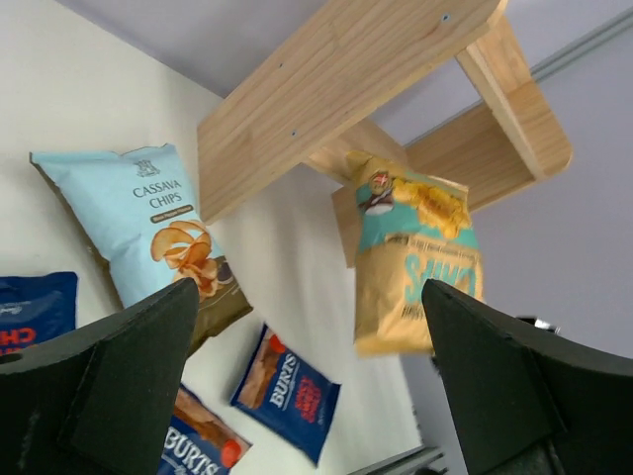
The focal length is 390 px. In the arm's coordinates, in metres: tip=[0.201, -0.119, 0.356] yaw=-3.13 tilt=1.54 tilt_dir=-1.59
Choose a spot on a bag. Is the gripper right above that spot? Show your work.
Bag: at (418, 237)
Going straight down, the gripper lands at: (17, 426)
Offset right in the picture ~ 0.242 m
Offset up in the picture ~ 0.202 m
Picture right, in the arm's axes = (cos(yaw), sin(yaw)) = (cos(-3.13), sin(-3.13)) = (-1.000, -0.012)
Picture up, in the arm's axes = (-sin(yaw), cos(yaw)) = (0.012, -1.000)
Move = offset right * picture right + offset up * picture up = 0.242 * (-1.000, -0.012) + 0.202 * (0.012, -1.000) = (-0.240, -0.205) m
Target = tip + move = (0.201, -0.119) + (-0.240, -0.205) = (-0.039, -0.324) m
Distance to move = sqrt((-0.240)**2 + (-0.205)**2) = 0.316 m
Lined up (within 0.02 m)? 0.316 >= 0.02, so no
